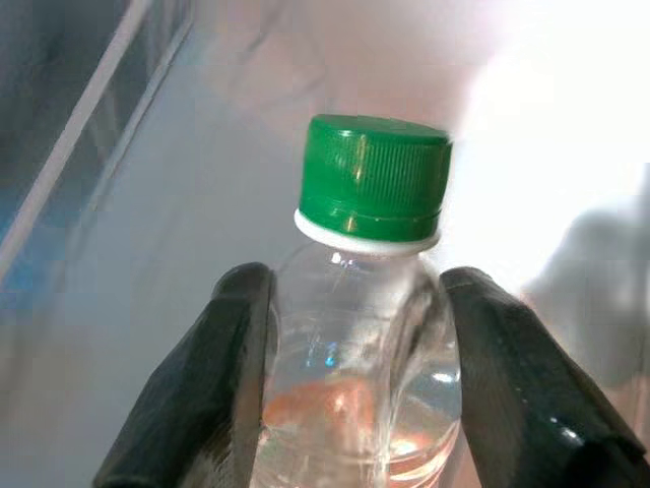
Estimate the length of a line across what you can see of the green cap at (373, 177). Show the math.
Physical span ≈ 2.6 cm
Edges: (303, 166), (444, 189)
Apparent span = √((444 - 303)² + (189 - 166)²) = 143 px
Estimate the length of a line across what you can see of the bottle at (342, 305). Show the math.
Physical span ≈ 3.8 cm
Edges: (274, 297), (452, 319)
Apparent span = √((452 - 274)² + (319 - 297)²) = 179 px
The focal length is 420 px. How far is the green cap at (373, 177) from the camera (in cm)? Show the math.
Depth = focal length · physical span / apparent span = 420 · 2.6 / 143 = 7.6 cm
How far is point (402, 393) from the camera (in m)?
0.09
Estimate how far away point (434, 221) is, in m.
0.08
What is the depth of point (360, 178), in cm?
7.0
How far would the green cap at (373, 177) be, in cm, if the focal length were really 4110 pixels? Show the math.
Depth = focal length · physical span / apparent span = 4110 · 2.6 / 143 = 74.7 cm
